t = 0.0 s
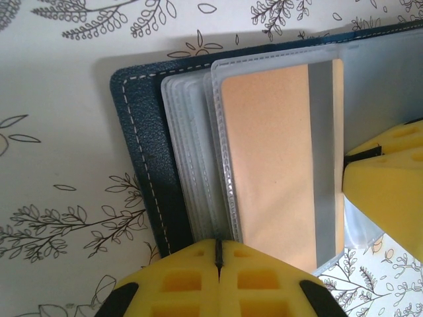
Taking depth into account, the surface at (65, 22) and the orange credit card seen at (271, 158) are 7 centimeters apart.
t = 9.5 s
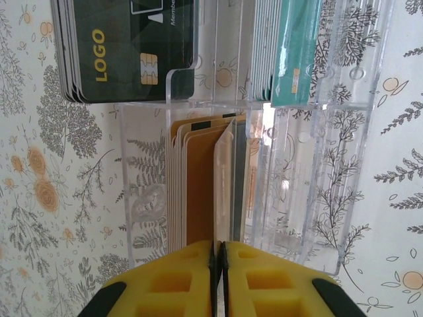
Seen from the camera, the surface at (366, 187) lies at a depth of 16 centimeters.
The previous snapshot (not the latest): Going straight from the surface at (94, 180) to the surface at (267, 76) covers 6 centimeters.
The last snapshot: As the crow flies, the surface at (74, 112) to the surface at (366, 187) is 26 centimeters.
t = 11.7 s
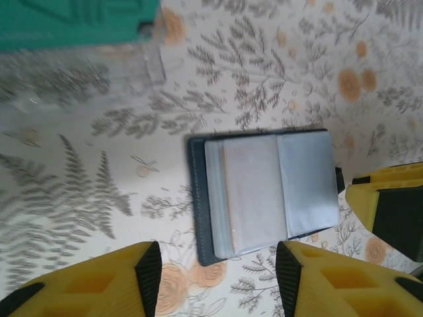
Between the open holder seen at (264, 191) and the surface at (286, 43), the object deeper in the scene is the surface at (286, 43).
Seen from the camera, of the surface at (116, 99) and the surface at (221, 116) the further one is the surface at (221, 116).
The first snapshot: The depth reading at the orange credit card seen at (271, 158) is 9 centimeters.
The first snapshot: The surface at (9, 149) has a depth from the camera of 7 centimeters.
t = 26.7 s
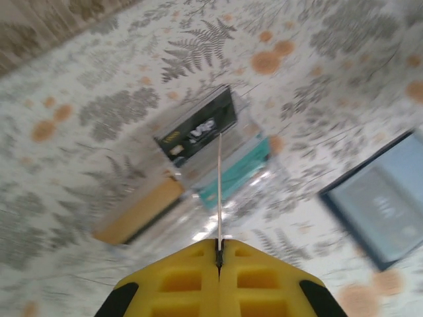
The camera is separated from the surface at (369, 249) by 28 centimeters.
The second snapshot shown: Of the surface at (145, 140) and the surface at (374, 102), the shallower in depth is the surface at (374, 102).
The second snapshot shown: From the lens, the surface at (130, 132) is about 23 centimeters away.
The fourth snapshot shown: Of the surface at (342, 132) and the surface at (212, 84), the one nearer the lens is the surface at (342, 132).
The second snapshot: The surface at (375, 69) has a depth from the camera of 15 centimeters.
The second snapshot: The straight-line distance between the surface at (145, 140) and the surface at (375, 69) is 17 centimeters.
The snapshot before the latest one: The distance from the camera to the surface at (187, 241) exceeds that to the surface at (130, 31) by 5 centimeters.
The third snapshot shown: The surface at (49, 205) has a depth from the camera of 16 centimeters.
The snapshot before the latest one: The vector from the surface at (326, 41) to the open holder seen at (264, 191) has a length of 19 centimeters.
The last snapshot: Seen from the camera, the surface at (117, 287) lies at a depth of 6 centimeters.
